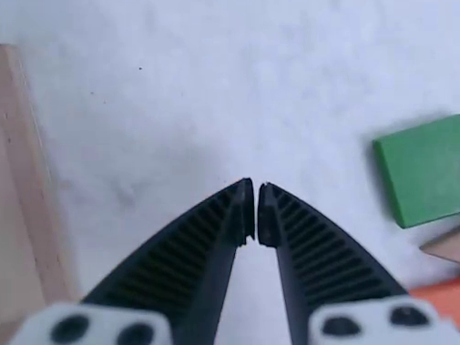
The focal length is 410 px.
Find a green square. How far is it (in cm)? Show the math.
Pixel: (430, 162)
Endpoints: (419, 126), (445, 216)
Apparent size = √((445 - 419)² + (216 - 126)²) = 94 px
Actual size ≈ 3.7 cm
Distance = focal length · actual size / apparent size = 410 · 3.7 / 94 = 16.1 cm
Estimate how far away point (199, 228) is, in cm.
10.6
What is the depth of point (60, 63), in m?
0.18
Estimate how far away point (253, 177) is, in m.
0.17
